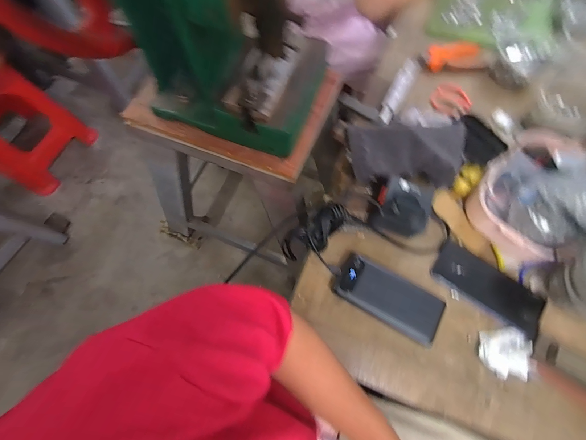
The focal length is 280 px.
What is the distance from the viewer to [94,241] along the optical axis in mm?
1310

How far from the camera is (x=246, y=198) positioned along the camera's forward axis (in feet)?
4.372

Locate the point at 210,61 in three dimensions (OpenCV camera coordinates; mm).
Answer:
(-144, -277, 499)

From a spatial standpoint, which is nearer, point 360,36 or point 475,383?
point 475,383

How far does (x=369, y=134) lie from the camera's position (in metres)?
0.466

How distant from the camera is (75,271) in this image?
1.247m

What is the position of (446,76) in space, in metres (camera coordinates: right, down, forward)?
(0.336, -0.315, 0.626)

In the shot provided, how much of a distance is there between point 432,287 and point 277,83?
438 millimetres

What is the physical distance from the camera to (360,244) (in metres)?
0.472

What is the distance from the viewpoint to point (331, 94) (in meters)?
0.653

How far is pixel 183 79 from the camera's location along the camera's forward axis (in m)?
0.551

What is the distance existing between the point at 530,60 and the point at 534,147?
23.2 cm

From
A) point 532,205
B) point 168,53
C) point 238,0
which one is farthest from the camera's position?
point 168,53

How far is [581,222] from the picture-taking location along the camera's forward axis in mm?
380

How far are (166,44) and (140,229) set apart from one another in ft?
3.456

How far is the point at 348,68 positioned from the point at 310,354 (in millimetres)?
891

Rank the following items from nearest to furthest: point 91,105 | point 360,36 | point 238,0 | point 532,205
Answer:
point 238,0 → point 532,205 → point 360,36 → point 91,105

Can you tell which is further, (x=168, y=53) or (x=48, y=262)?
(x=48, y=262)

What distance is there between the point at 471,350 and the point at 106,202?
1.562m

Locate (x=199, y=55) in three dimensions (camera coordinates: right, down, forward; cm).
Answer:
(-15.7, -27.6, 47.9)

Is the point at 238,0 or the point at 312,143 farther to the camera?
the point at 312,143

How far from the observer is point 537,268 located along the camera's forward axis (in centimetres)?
44.9

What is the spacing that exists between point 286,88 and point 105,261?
1204mm
